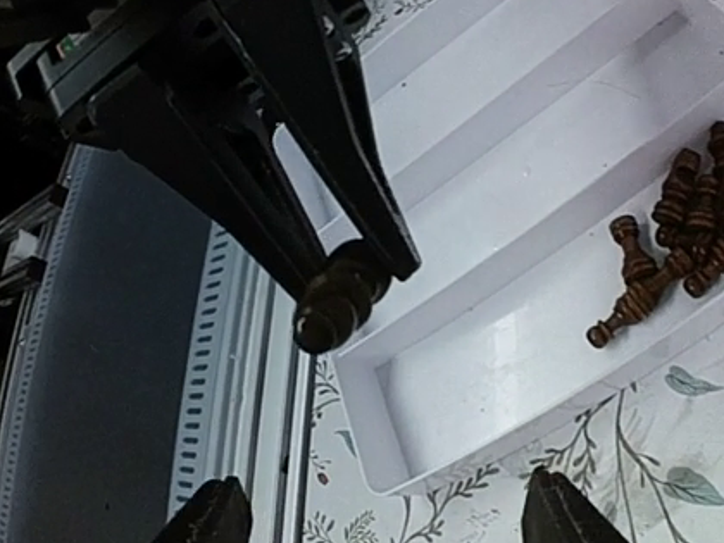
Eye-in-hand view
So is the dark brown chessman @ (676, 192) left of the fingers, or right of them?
right
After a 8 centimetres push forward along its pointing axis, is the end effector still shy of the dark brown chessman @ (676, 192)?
Yes
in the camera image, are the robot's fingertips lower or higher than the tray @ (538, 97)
Lower
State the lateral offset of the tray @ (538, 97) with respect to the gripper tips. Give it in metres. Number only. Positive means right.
0.092
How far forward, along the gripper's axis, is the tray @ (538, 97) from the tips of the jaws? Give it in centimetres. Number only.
25.2
